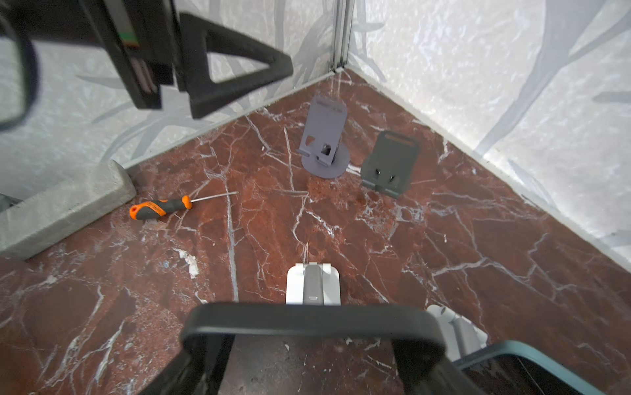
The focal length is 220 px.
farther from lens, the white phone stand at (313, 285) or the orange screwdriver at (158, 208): The orange screwdriver
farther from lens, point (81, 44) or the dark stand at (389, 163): The dark stand at (389, 163)
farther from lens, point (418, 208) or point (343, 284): Point (418, 208)
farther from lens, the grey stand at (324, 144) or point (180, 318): The grey stand at (324, 144)
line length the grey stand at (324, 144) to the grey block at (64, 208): 38cm
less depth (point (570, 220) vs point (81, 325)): Point (81, 325)
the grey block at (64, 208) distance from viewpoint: 31cm
